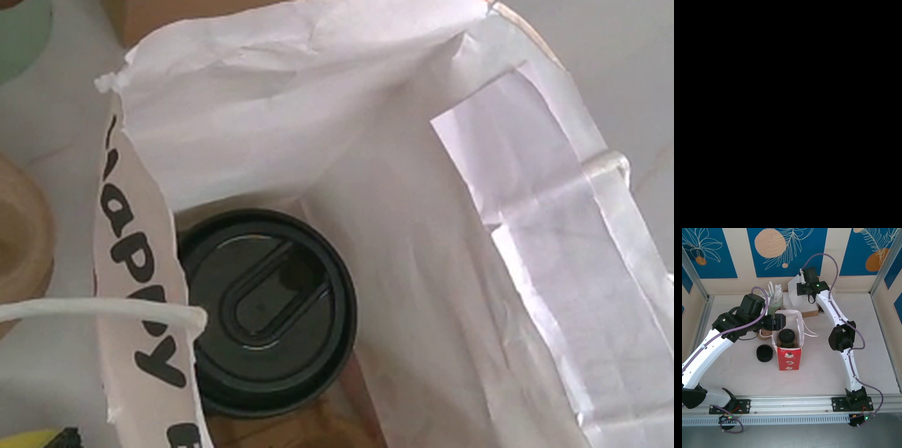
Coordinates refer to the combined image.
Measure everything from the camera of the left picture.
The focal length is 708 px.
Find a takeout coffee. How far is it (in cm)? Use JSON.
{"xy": [262, 310], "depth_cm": 29.4}
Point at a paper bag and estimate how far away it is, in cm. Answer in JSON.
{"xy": [581, 310], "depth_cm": 22.1}
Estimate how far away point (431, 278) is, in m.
0.30
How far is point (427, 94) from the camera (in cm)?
24.6
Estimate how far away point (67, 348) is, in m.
0.37
